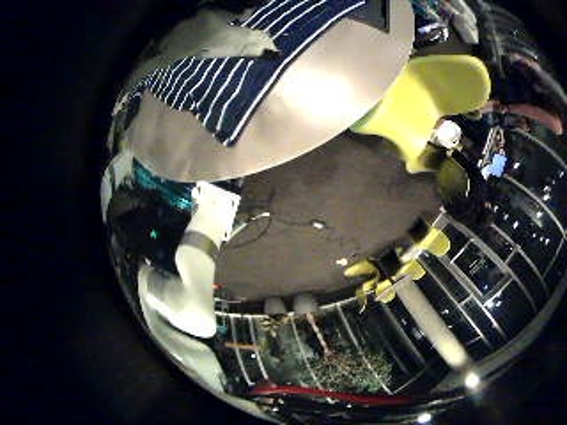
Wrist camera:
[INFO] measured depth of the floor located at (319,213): 135.2 centimeters
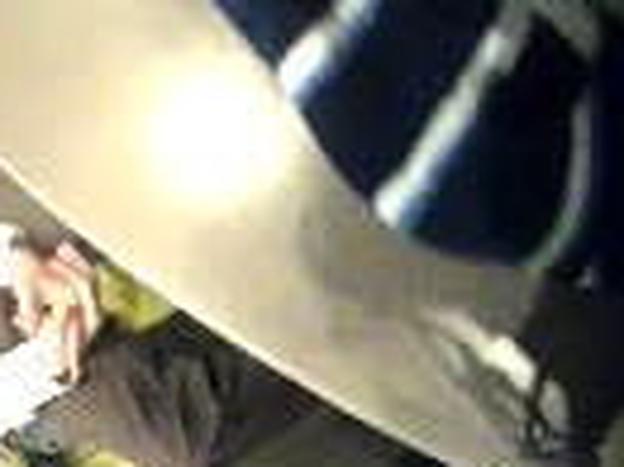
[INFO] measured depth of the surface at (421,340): 9.4 centimeters
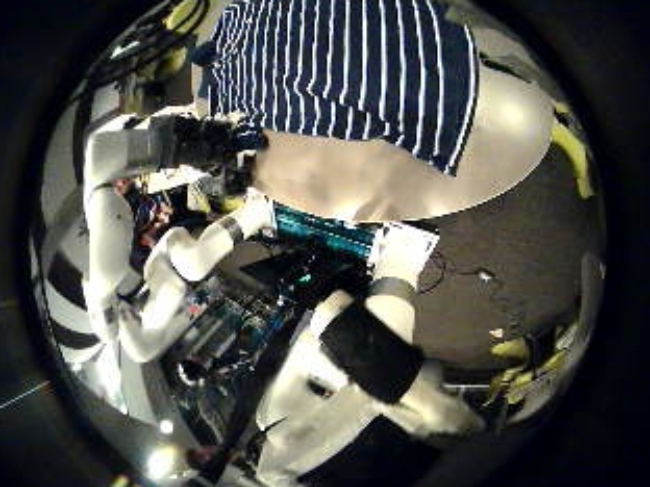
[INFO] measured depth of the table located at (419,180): 21.6 centimeters
